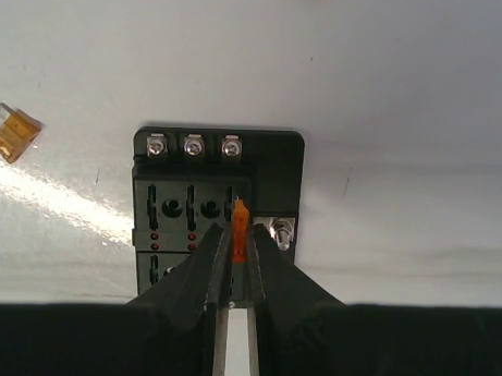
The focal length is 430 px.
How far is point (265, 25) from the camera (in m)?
0.166
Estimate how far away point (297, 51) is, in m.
0.170
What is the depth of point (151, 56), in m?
0.168
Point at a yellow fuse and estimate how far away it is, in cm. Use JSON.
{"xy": [19, 129], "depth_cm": 17.4}
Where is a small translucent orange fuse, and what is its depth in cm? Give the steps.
Pixel: (241, 215)
Endpoints: (240, 262), (241, 200)
Size in pixels = √((241 - 240)² + (262 - 200)²) = 62 px
Real size ≈ 2.1 cm
Depth = focal length × real size / size in pixels = 430 × 2.1 / 62 = 14.6 cm
